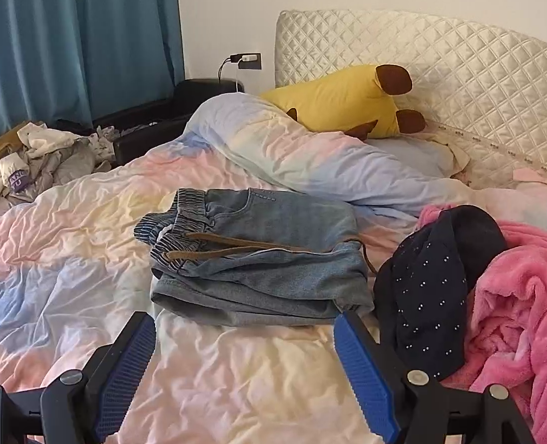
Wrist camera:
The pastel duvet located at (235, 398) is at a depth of 308 mm.
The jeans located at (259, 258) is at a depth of 407 mm.
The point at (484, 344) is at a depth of 276 mm.
